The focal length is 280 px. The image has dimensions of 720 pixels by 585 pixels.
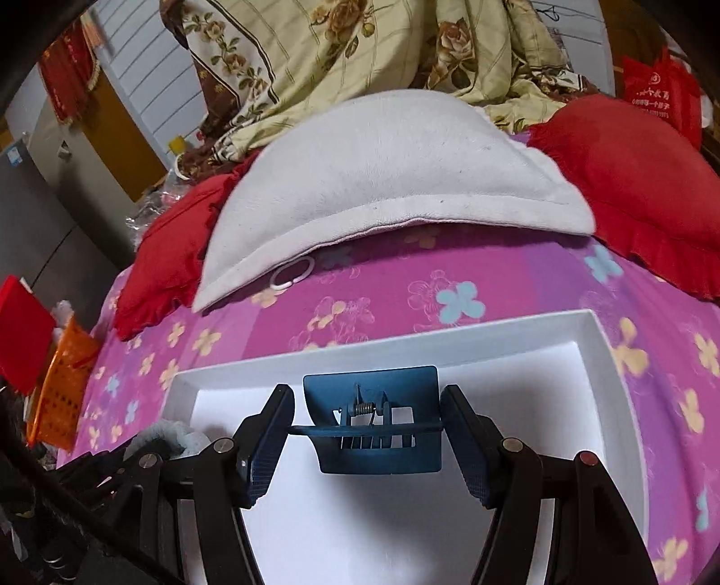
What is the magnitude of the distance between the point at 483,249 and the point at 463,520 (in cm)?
20.8

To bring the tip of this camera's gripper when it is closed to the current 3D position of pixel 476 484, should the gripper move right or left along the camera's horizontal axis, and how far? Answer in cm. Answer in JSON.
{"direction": "right", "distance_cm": 3.1}

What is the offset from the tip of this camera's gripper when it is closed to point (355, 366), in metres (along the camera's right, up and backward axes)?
(-0.006, 0.006, -0.052)

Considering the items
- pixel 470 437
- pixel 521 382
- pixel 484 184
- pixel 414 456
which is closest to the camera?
pixel 470 437

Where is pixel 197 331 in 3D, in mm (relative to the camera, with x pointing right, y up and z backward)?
(-202, -14, -297)

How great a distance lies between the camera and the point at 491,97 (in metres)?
0.486

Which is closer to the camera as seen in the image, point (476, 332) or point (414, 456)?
point (414, 456)

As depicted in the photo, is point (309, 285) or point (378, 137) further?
point (309, 285)

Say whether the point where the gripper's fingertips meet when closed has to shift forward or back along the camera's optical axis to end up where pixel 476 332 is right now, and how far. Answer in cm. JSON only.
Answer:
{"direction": "forward", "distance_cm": 2.1}

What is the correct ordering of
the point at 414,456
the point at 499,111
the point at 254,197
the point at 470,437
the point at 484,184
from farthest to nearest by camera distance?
the point at 499,111, the point at 254,197, the point at 484,184, the point at 414,456, the point at 470,437

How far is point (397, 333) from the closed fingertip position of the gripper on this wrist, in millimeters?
83

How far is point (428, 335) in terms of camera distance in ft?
0.510

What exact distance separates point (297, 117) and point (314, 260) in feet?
1.603

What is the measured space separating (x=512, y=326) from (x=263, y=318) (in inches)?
8.78

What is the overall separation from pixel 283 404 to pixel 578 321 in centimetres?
16.8

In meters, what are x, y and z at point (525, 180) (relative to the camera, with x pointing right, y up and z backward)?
(0.130, 0.111, -0.173)

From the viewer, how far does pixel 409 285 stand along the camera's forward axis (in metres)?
0.227

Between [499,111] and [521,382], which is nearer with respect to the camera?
[521,382]

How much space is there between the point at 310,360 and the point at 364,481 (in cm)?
8.6

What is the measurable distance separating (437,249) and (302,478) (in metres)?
0.215

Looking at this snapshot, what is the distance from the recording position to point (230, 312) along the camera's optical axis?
0.957 ft

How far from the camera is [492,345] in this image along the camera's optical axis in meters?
0.156

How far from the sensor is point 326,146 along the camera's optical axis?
22.5 centimetres

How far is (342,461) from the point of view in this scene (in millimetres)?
110

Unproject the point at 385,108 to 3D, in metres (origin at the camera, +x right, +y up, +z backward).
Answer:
(0.024, 0.218, -0.225)

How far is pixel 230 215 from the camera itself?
0.271 metres

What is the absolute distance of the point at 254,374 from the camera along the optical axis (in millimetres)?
202
